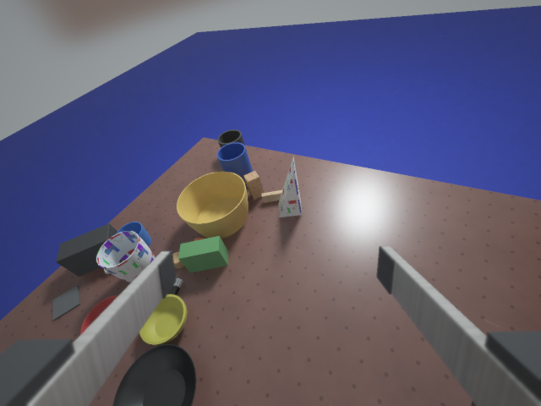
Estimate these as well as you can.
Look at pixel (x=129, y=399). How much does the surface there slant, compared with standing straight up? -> approx. 48 deg
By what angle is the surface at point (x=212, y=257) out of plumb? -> approx. 0 deg
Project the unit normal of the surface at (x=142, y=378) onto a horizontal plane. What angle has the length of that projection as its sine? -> approx. 40 deg
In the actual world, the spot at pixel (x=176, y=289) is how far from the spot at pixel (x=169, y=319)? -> approx. 5.2 cm
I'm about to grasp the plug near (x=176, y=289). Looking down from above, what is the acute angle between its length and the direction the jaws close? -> approx. 75 deg
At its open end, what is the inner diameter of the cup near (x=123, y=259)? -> approx. 7.6 cm
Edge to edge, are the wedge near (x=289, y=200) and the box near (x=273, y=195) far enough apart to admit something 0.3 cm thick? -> yes
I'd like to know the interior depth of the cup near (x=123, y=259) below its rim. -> approx. 8.3 cm
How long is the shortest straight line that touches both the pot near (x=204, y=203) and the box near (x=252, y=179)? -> approx. 1.0 cm
